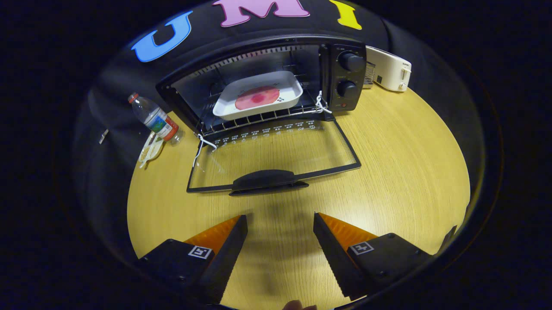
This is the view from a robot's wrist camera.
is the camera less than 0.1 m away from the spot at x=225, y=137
No.
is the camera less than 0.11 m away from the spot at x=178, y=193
No.
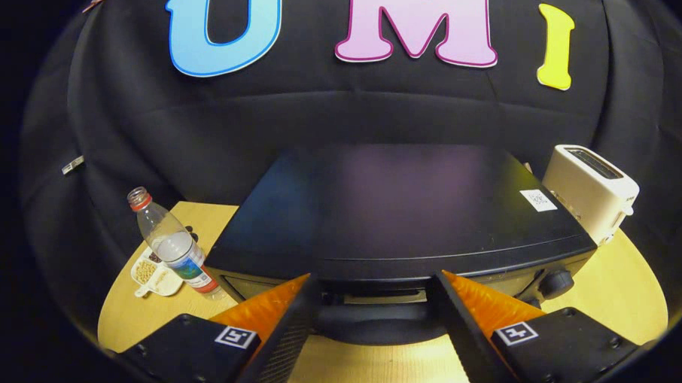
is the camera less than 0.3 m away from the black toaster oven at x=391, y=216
Yes.
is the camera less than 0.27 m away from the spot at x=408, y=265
Yes.
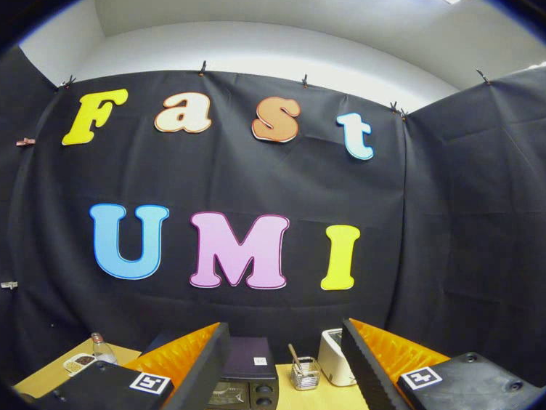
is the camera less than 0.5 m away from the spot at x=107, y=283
No.
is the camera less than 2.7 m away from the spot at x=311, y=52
Yes.
